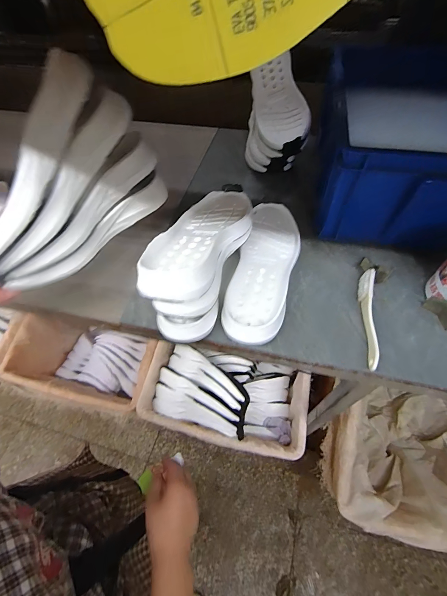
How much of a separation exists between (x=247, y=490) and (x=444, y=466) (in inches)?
26.44

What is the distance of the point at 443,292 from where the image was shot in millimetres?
399

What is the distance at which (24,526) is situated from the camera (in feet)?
0.79

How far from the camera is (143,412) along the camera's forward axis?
2.565 feet

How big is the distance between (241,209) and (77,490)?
57.8 centimetres

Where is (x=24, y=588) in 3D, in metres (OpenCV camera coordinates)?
(-0.145, 0.211, 0.204)

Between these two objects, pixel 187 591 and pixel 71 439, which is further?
pixel 71 439

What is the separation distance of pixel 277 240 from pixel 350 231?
127mm

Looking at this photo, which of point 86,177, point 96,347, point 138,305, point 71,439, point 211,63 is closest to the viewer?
point 211,63

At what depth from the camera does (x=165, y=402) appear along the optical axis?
2.625 ft

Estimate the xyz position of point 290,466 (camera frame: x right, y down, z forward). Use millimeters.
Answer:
(270, 675, 1128)

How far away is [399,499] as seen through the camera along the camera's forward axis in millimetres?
731

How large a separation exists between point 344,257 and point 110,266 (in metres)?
0.42

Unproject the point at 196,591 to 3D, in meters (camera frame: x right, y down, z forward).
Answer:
(-0.090, 0.994, 0.953)

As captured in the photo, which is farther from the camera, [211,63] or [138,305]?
[138,305]

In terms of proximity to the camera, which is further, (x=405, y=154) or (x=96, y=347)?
(x=96, y=347)

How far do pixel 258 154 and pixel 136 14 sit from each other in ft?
1.79

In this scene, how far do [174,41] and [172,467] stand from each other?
0.47 meters

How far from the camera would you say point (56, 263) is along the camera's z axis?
36.3 cm

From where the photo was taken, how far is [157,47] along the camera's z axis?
138 millimetres

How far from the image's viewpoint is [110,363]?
1016 millimetres

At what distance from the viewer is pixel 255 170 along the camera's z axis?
0.64m

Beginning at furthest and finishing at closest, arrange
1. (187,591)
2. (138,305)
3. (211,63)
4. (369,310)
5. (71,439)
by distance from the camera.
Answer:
(71,439), (138,305), (369,310), (187,591), (211,63)
